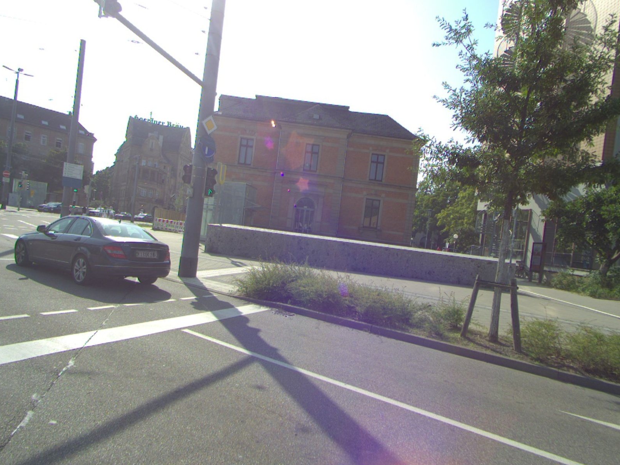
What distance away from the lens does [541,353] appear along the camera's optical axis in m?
6.27

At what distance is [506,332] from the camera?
7.04 meters

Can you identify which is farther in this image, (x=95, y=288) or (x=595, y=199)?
(x=595, y=199)

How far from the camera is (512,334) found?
7.04 metres

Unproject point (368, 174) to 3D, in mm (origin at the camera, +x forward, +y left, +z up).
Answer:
(35627, -5425, 5206)

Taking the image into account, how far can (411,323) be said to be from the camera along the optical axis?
25.5 feet

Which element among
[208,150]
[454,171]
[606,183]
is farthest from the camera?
[208,150]

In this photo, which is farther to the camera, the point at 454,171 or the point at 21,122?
the point at 21,122

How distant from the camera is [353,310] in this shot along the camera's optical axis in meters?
7.93

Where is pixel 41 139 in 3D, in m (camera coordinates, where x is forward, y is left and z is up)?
(77.01, 54.00, 18.01)

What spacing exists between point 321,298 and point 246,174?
95.0ft

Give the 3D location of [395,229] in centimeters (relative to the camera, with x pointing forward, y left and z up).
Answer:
(3553, -796, 29)

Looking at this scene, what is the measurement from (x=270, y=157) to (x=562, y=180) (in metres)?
31.3

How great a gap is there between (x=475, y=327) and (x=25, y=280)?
9428 mm

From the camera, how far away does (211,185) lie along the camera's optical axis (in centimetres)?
1111

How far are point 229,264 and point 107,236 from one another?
277 inches

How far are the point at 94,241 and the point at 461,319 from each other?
25.2 feet

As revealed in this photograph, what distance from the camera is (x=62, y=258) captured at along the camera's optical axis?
27.1ft

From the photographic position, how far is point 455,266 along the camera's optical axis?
672 inches

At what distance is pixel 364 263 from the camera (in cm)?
1766

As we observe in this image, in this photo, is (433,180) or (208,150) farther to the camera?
(208,150)

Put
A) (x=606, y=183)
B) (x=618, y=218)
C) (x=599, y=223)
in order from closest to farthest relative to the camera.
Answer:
1. (x=606, y=183)
2. (x=618, y=218)
3. (x=599, y=223)

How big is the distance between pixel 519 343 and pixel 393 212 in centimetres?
2948
